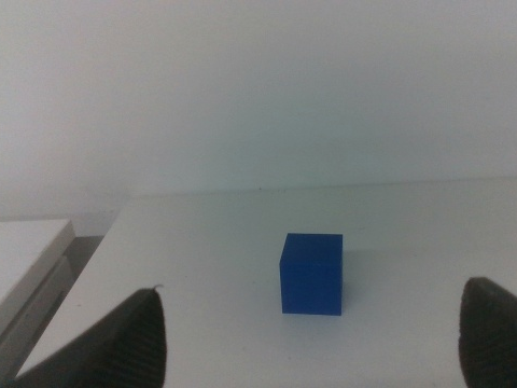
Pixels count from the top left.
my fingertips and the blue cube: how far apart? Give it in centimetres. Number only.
28.7

